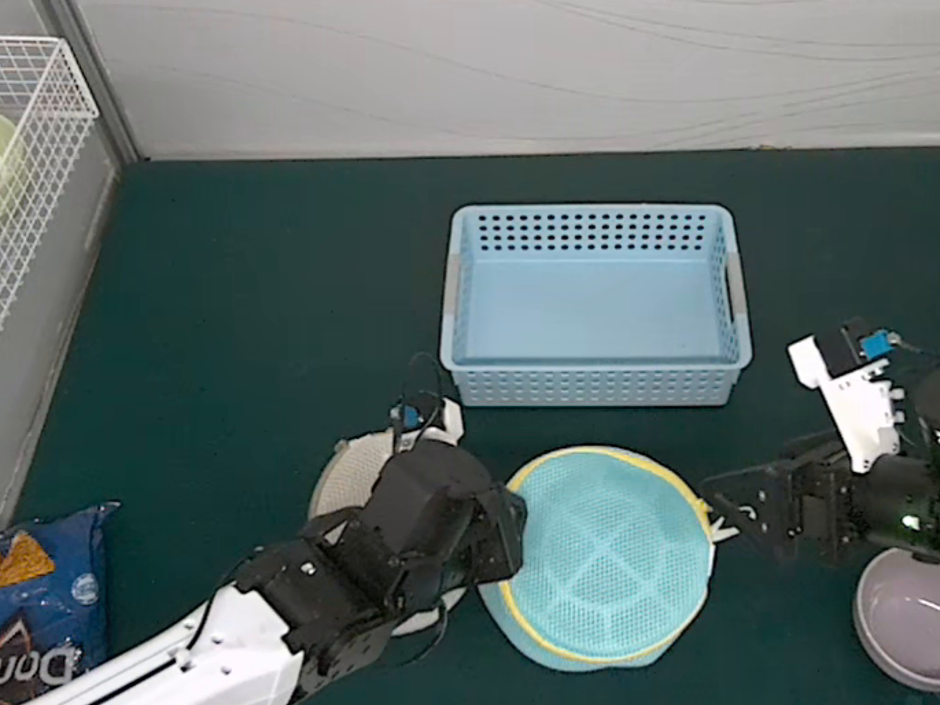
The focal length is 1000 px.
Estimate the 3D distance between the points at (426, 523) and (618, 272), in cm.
52.0
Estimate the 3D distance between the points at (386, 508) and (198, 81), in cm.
72.2
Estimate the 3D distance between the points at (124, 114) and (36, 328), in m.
0.278
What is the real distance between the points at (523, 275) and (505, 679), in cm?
42.1
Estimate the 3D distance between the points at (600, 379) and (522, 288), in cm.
18.0
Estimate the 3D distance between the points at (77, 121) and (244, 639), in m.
0.460
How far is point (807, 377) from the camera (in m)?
0.657
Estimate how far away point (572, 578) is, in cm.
78.8
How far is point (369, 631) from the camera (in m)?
0.595
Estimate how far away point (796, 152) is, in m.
1.278
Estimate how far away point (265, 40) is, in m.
1.125
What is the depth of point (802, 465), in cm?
62.5
